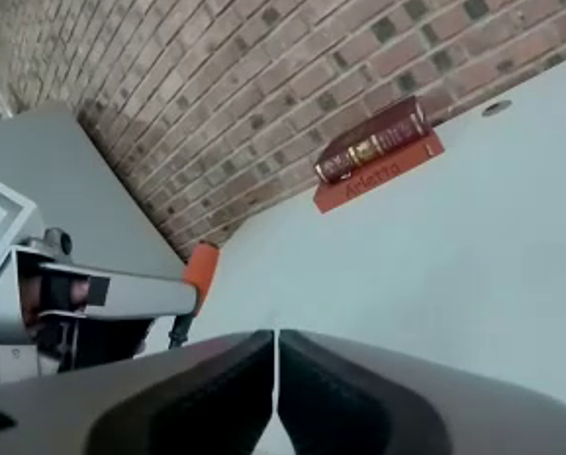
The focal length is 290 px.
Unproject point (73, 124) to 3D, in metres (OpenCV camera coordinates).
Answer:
(-0.785, -0.364, 0.916)

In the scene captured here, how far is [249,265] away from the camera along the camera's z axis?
1.981 feet

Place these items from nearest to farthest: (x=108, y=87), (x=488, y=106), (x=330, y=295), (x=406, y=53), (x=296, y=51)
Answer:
(x=330, y=295), (x=488, y=106), (x=406, y=53), (x=296, y=51), (x=108, y=87)

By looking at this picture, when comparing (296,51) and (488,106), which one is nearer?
(488,106)

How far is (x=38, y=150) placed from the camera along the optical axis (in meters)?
0.800

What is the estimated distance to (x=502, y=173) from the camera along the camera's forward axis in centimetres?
31.2

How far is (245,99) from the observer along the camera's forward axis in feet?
2.330

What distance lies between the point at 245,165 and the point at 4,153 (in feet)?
2.591

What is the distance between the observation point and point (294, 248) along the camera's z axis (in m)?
0.532

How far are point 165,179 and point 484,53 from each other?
99.9 centimetres

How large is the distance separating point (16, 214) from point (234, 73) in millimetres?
657

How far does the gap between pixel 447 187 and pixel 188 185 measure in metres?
0.814

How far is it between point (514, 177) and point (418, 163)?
193 mm

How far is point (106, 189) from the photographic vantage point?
97.0cm

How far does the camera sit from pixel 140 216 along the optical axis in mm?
1047

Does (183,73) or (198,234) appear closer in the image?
(183,73)

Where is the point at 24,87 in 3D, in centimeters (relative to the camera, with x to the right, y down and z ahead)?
(-129.3, -65.5, 107.4)

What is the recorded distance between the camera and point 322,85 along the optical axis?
0.620 meters

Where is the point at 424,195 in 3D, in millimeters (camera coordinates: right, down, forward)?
(200, -42, 397)

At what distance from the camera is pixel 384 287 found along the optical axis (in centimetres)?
30.6

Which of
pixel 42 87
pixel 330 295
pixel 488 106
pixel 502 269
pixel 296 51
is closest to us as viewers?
pixel 502 269

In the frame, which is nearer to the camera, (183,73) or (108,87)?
(183,73)

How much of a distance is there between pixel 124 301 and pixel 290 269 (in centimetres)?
31.7
